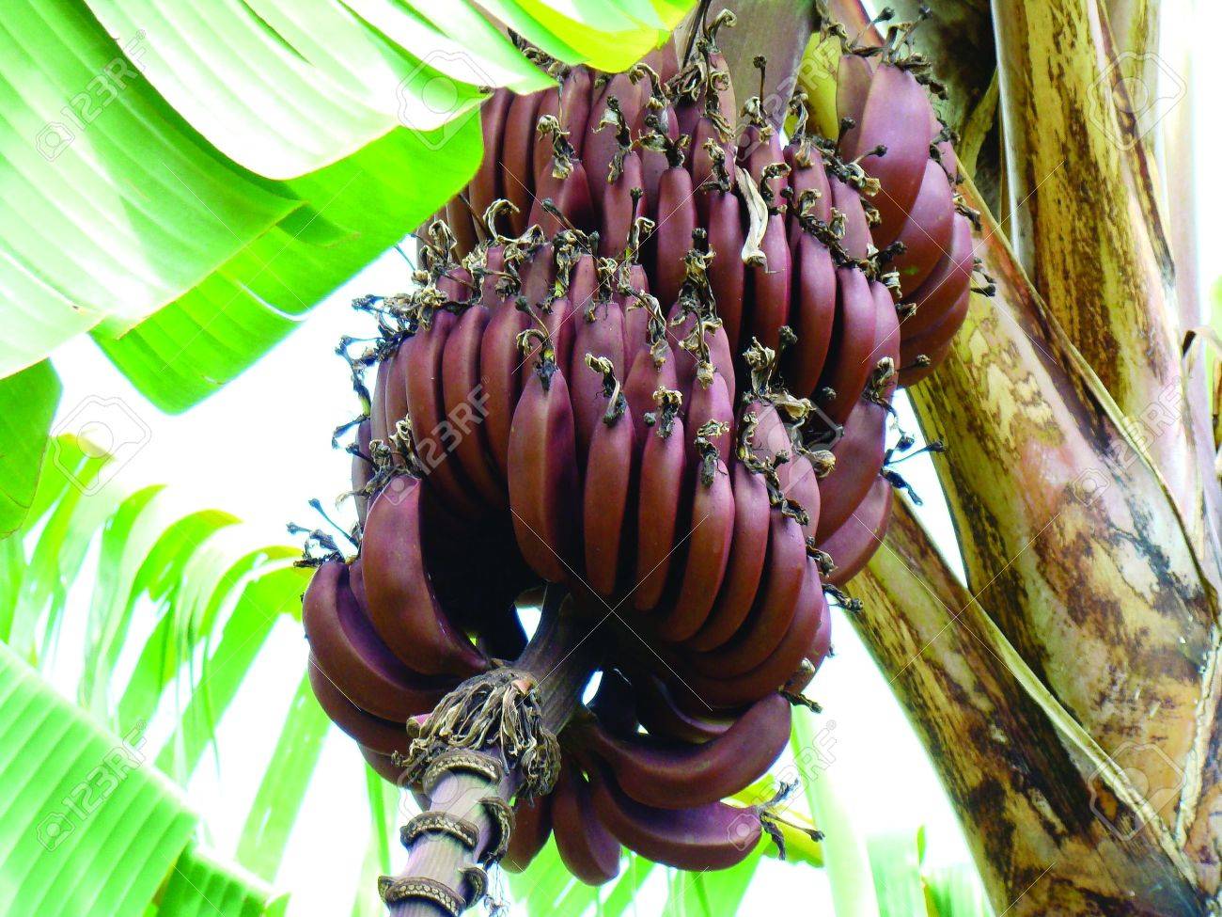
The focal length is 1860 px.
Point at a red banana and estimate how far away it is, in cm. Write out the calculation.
Location: (410, 588)
Opposite edges: (378, 496), (436, 671)
Size in the image = sqrt((436 - 378)^2 + (671 - 496)^2) = 184 px
Real size ≈ 12.5 cm
Distance = focal length * real size / size in the image = 1860 * 12.5 / 184 = 126.4 cm
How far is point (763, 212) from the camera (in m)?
1.378
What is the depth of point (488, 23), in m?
1.311
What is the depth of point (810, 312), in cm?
139.5
